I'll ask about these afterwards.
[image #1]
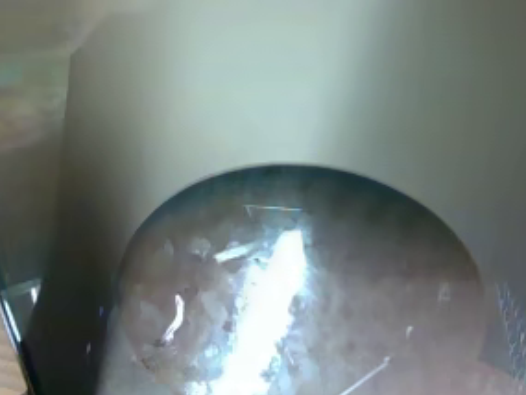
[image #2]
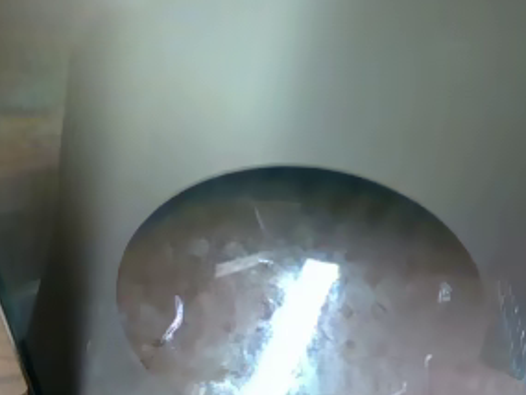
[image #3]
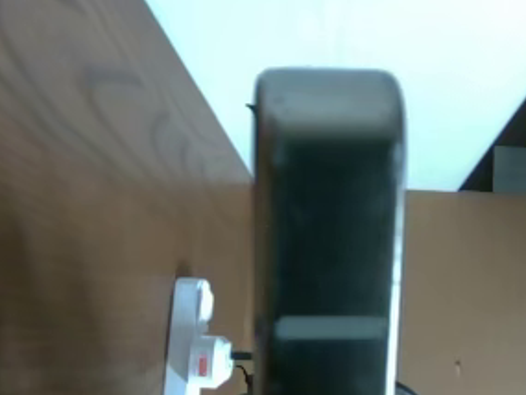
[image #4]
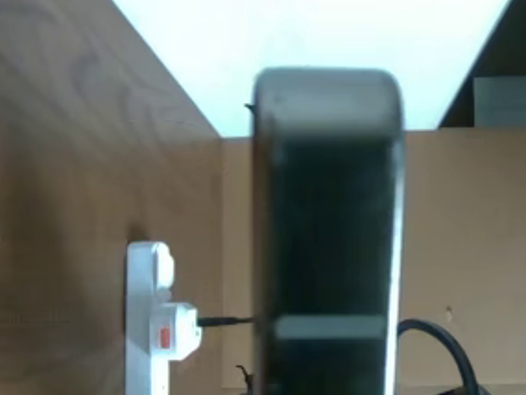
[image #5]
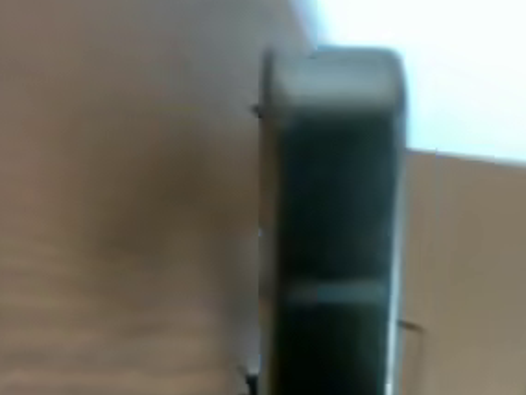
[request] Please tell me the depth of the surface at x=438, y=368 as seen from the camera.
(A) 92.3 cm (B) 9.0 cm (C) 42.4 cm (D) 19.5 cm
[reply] A
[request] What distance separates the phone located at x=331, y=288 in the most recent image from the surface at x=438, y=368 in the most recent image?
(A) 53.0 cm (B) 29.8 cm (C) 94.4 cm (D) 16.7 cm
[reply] C
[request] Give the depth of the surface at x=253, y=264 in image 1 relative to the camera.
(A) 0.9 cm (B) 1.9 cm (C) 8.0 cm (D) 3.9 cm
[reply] C
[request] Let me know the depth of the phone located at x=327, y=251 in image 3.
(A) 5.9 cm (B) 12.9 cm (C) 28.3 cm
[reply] A
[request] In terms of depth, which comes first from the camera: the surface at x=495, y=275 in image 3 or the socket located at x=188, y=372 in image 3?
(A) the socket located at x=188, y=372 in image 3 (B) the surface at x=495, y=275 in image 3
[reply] A
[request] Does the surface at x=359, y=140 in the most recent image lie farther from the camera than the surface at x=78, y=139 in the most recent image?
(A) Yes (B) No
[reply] B
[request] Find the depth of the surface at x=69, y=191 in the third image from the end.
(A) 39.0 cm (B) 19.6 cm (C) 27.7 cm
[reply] A
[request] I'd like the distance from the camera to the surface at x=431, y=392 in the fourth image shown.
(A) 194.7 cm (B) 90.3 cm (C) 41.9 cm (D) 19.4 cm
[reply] B
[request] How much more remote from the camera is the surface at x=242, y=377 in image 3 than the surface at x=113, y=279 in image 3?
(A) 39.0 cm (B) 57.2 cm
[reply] B
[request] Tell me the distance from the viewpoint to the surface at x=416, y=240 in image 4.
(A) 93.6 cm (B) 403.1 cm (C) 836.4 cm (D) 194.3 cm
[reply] A
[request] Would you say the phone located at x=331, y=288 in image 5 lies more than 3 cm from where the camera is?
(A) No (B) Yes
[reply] B
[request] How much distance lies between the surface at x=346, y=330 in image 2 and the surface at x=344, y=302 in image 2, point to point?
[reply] 0.5 cm
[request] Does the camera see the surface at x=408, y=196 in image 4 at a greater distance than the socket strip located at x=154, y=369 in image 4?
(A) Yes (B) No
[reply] A
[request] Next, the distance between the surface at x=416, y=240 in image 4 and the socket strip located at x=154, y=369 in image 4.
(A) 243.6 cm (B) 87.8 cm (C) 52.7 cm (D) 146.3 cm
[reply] C
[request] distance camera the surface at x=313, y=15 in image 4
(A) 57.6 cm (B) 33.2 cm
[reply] A
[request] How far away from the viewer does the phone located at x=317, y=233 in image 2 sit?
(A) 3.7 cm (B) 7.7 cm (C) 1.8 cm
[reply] B
